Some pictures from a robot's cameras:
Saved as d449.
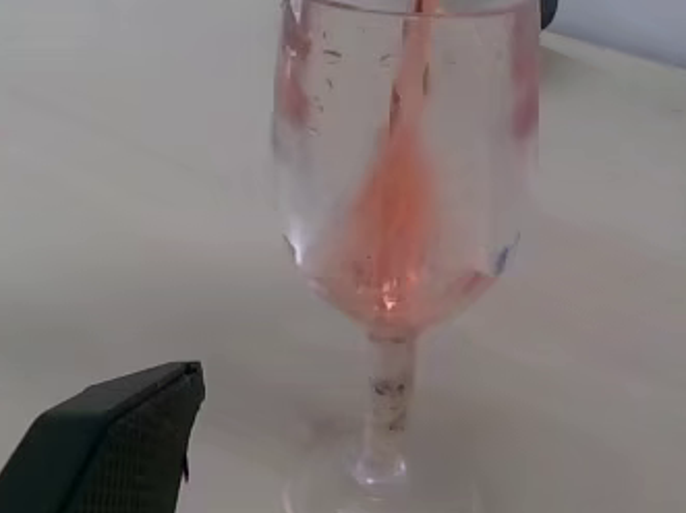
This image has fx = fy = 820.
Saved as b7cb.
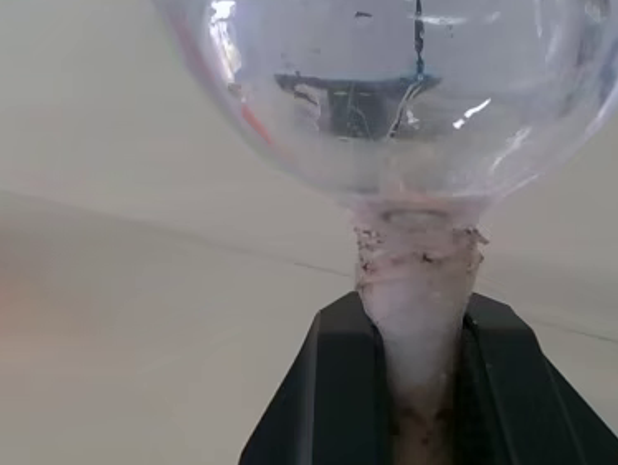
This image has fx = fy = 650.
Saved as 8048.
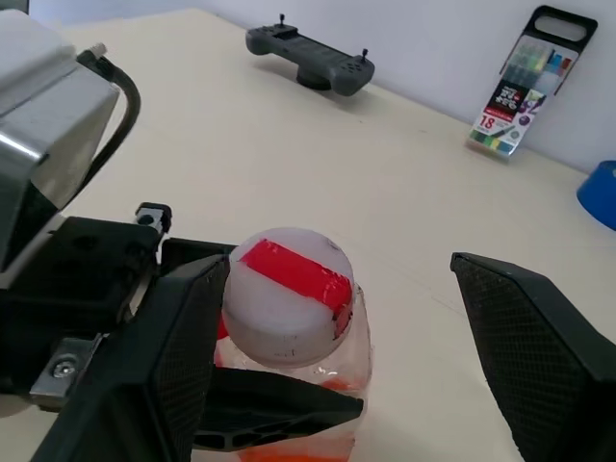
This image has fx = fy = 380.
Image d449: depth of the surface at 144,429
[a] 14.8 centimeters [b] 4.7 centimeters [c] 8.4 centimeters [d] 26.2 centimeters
c
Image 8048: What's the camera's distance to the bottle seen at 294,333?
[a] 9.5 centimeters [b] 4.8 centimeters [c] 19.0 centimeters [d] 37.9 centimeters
a
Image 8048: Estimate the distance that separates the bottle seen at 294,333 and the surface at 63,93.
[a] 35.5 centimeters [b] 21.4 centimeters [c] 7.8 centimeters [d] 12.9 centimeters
c
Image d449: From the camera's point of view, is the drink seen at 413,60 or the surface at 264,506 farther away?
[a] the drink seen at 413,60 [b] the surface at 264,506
b
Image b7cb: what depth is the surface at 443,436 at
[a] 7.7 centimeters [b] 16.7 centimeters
a
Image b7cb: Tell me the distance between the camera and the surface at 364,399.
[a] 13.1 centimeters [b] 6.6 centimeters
b
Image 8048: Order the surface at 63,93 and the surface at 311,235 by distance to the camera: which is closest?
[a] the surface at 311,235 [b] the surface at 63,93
b
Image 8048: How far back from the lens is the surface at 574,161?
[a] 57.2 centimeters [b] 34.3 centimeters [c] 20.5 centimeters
a
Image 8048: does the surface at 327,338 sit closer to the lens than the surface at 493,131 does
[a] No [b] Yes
b
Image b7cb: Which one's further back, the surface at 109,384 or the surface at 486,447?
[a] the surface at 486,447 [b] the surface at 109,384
b
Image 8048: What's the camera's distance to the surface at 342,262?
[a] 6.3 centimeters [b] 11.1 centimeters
b
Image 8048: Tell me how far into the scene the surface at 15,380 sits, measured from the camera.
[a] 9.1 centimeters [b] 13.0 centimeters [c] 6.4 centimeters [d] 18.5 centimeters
a
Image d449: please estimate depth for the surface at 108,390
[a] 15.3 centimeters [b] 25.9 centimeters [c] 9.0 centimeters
c
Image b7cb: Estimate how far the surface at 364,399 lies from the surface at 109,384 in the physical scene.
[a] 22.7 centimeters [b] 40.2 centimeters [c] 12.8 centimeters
c
